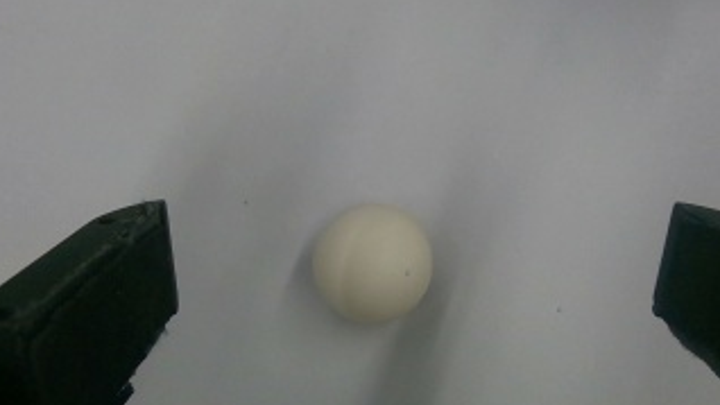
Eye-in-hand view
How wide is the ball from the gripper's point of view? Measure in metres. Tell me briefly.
Around 0.038m, I'd say.
